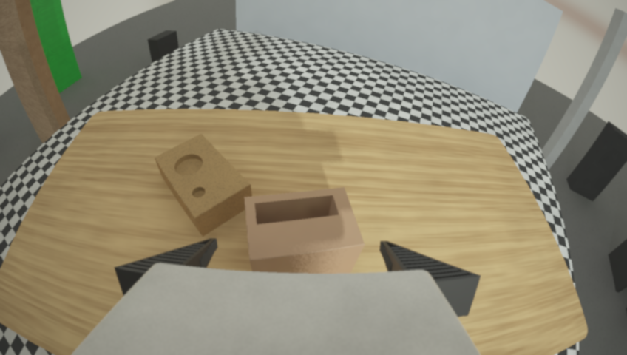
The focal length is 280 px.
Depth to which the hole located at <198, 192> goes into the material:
0.005 meters
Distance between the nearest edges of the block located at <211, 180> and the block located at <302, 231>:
0.021 meters
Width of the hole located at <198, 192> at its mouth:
0.012 meters
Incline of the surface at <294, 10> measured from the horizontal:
90 degrees
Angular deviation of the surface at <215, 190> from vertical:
90 degrees
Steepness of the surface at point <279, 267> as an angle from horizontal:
90 degrees
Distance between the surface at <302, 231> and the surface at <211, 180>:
0.099 meters
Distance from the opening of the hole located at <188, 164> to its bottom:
0.006 meters
